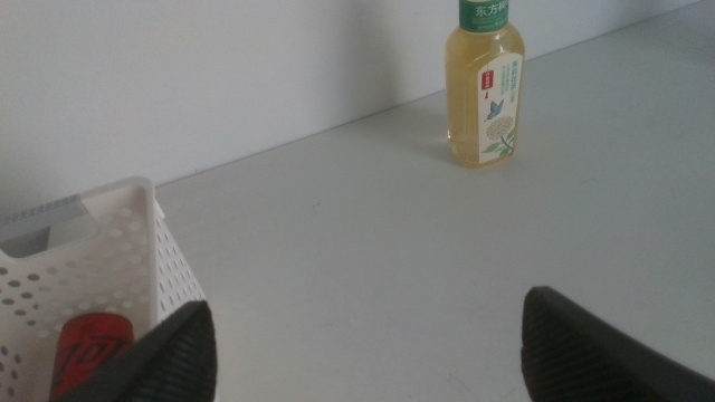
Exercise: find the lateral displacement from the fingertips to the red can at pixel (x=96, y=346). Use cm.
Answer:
20.7 centimeters to the left
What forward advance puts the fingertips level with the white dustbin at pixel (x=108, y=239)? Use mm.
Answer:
269 millimeters
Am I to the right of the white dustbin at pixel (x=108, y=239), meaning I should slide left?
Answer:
yes
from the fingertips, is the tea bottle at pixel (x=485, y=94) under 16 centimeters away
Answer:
no
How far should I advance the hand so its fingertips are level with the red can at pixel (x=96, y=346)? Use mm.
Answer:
231 millimeters
